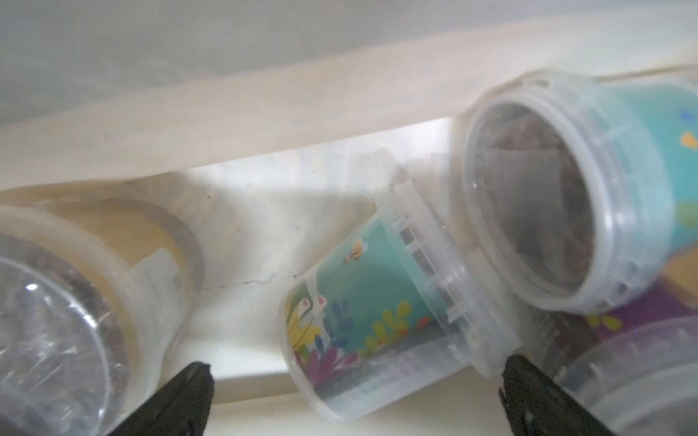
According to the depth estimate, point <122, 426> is 7.2 cm from the camera.
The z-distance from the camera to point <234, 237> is 15.7 cm.
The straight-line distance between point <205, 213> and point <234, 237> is 1.8 cm.
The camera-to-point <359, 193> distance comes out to 15.1 cm.
